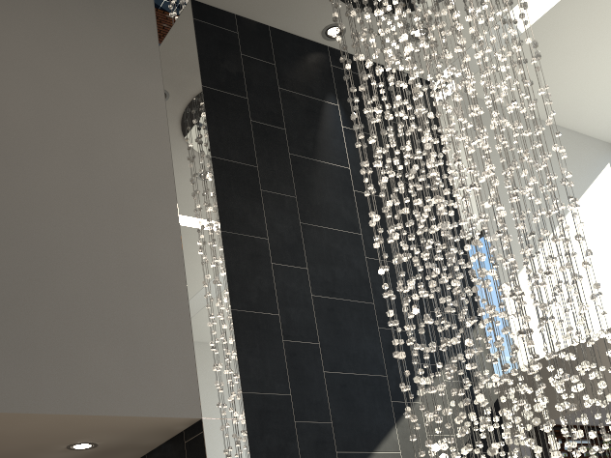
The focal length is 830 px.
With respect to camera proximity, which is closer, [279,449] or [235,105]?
[279,449]

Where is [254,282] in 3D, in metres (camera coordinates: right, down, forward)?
(-0.34, 0.36, 5.54)

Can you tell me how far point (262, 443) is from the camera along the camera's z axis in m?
4.98

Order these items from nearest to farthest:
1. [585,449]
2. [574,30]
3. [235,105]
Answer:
[585,449] < [235,105] < [574,30]

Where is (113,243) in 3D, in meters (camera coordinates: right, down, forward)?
(-1.15, 0.10, 5.07)

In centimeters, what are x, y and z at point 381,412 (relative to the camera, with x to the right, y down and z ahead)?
(52, 125, 564)

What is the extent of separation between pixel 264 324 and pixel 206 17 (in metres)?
2.36

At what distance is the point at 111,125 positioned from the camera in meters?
5.49

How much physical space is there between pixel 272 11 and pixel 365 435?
128 inches

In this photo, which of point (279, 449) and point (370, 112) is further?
point (370, 112)

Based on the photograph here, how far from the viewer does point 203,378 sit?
497 cm

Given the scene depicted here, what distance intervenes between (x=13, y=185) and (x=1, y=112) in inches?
18.4

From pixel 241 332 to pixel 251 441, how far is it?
0.72 metres

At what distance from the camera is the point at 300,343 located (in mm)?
5514

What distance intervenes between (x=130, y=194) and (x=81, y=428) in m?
1.50

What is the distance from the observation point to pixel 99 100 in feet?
18.1

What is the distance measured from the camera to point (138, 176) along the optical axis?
542 centimetres

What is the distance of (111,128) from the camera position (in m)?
5.48

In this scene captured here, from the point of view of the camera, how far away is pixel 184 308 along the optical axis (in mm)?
5130

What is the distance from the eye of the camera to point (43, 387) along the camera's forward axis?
14.4 ft

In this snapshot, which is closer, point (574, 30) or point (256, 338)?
point (256, 338)

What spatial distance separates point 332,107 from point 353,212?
899mm

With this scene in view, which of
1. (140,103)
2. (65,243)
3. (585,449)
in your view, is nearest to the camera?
(585,449)
